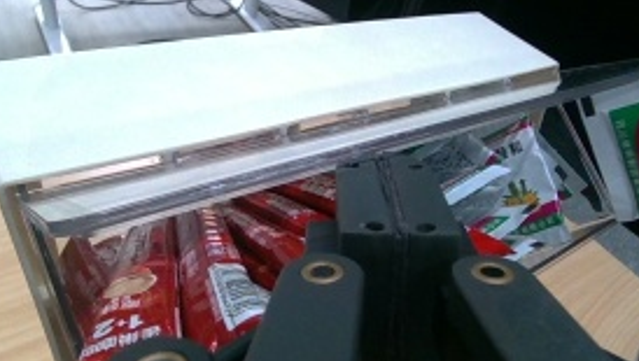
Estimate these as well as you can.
- How far is pixel (176, 115) from where the picture was taken? Roughly is fine. Don't use digits.
- seven inches
- Of pixel (427, 91) and pixel (385, 3), which one is farther from the camera?
- pixel (385, 3)
- How far off is pixel (138, 257) from whoever took this picture? Roughly is fine. Don't use digits.
- seven inches
- How distant is pixel (385, 3) from pixel (138, 257)? Roughly is fine. Don't use digits.
- sixty-nine inches
- how far between pixel (427, 91) and pixel (113, 299)
Roughly is fine. Don't use digits.
- six inches
- Figure out whether pixel (276, 345) or pixel (607, 178) is nearer the camera.
- pixel (276, 345)
- Work out how far pixel (113, 299) is from the camera's viewpoint. Roughly is fine. Don't use digits.
- six inches
